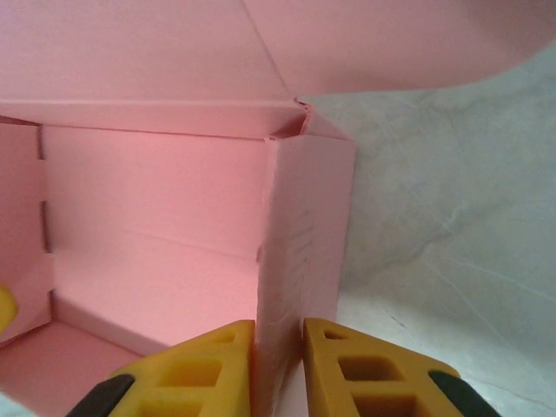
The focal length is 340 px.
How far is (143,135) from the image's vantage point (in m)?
0.137

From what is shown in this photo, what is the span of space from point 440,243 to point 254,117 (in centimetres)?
6.4

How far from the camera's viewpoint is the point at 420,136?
0.314ft

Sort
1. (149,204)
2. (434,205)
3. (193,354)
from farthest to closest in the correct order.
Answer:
(149,204) > (434,205) > (193,354)

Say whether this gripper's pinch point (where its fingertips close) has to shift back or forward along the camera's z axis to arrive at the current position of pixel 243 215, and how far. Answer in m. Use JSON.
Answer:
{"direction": "forward", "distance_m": 0.030}

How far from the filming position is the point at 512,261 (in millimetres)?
90

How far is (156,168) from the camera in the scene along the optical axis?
0.136 metres

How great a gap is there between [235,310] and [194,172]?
2.15 inches

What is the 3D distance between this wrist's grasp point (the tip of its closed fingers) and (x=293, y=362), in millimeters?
9

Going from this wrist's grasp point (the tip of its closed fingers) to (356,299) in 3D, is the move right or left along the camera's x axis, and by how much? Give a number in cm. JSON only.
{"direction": "right", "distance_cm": 2.5}

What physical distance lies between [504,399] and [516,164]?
2.59 inches

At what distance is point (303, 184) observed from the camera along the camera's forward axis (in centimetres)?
7.4

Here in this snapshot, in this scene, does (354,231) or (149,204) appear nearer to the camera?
(354,231)

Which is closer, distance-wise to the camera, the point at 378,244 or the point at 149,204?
the point at 378,244

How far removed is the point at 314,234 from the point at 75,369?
0.429 feet

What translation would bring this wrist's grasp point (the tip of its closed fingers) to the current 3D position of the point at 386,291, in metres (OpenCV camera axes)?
(0.033, -0.010, 0.013)

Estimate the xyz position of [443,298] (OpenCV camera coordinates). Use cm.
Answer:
(4.9, 2.6, 9.9)

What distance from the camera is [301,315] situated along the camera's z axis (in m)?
0.086

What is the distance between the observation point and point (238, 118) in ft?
0.321

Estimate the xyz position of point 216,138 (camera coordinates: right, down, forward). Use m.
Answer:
(-0.021, -0.026, 0.123)

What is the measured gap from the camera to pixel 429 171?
96 millimetres

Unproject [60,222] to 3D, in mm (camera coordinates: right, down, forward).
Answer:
(-105, 6, 166)

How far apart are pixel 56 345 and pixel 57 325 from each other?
0.016 m

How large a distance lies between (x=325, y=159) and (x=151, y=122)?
7.0 centimetres

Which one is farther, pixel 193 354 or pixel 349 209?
pixel 349 209

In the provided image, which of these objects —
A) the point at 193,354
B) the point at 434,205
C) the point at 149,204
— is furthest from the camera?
the point at 149,204

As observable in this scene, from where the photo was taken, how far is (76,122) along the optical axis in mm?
143
